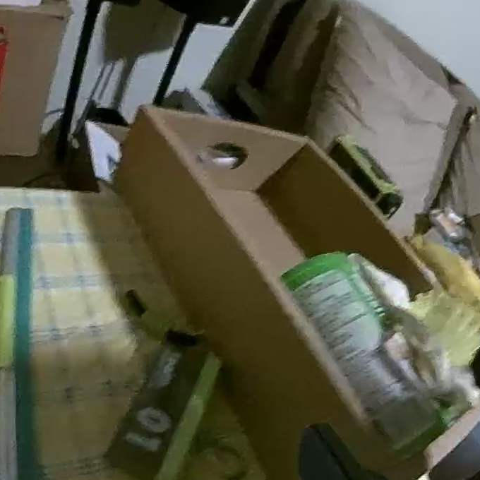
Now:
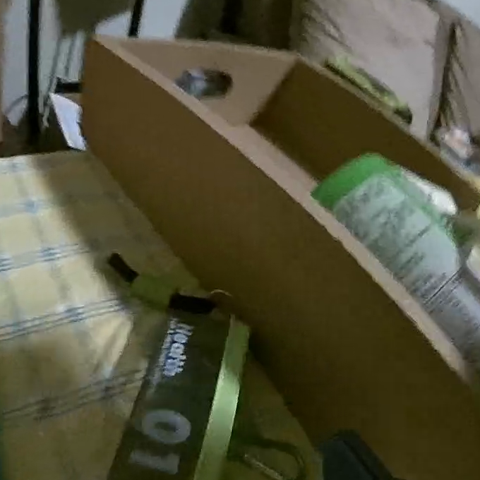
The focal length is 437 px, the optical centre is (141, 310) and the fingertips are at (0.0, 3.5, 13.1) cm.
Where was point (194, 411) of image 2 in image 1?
[173, 413]
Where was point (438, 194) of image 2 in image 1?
[392, 282]
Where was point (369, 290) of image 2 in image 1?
[304, 353]
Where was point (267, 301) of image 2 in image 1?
[236, 345]
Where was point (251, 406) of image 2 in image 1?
[212, 420]
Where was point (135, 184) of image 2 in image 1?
[152, 233]
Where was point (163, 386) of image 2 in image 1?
[154, 392]
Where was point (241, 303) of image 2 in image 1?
[217, 343]
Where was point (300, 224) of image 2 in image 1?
[265, 297]
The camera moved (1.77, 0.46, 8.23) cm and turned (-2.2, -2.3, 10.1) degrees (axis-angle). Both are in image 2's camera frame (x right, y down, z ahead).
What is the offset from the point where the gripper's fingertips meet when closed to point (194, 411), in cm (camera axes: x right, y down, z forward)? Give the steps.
Match in image 1: (173, 413)
Lens distortion: small
Corrected for the turn = (173, 413) rotated by (2.2, 2.3, -10.1) degrees = (206, 387)
Disparity in y = 387 - 411 = -24 px
Pixels from centre = 387 - 310 = 77 px
Depth = (focal length * move down - pixels from centre * move ahead) / disparity = (437 * 0.46 - 77 * 8.23) / (-24) = (201.02 - 633.71) / (-24) = -432.69 / (-24) = 18.0 cm
Right of the camera = (x - centre x) * depth / focal length = (194 - 141) * 18.0 / 437 = 2.2 cm
Down from the camera = (y - centre y) * depth / focal length = (411 - 310) * 18.0 / 437 = 4.2 cm
Offset = (right, down, depth) - fingertips = (2.2, 4.2, 18.0) - (0.0, 3.5, 13.1) = (2.2, 0.7, 4.9) cm
Is that point where the fingertips would close? no
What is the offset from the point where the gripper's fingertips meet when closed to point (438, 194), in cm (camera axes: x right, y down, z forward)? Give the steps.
Match in image 1: (392, 282)
Lens distortion: too large to triangulate
Estimated depth: about 24.2 cm
Right of the camera: about 20.4 cm
Down from the camera: about -8.0 cm
Offset = (right, down, depth) - fingertips = (20.4, -8.0, 24.2) - (0.0, 3.5, 13.1) = (20.4, -11.5, 11.1) cm
Is that point where the fingertips would close? no
